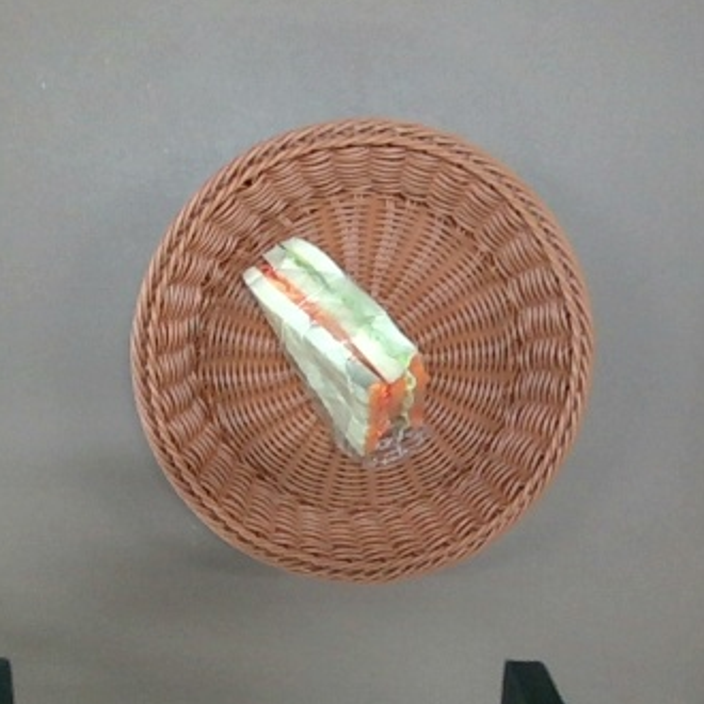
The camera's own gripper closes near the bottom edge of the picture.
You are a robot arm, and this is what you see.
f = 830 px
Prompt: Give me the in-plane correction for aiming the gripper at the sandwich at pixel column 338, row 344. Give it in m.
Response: right: 0.021 meters; up: 0.037 meters

